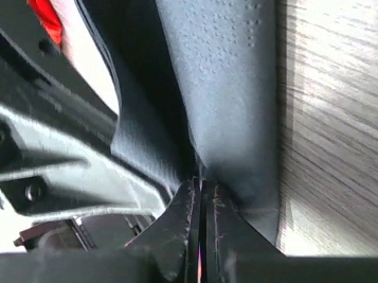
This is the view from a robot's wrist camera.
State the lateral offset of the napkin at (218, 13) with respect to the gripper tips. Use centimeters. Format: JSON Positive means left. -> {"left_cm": -0.4}
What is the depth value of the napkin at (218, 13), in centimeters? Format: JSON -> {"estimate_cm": 8.9}
